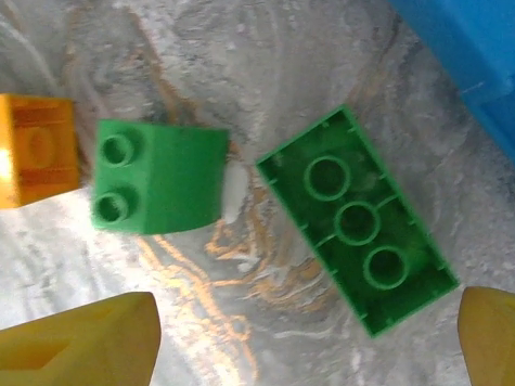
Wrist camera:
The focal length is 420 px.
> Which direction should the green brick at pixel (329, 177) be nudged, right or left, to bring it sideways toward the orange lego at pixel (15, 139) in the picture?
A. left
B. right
A
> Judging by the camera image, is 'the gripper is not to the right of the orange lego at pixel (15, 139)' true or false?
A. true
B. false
B
